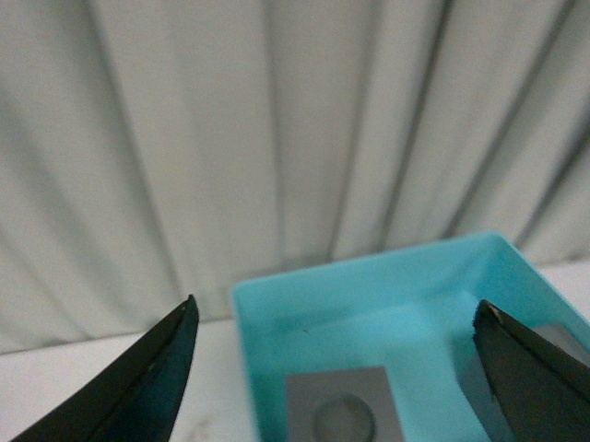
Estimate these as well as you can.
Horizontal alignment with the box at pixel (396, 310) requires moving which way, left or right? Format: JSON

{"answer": "right"}

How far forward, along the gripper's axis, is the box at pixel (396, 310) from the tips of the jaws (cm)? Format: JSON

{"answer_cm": 27.1}

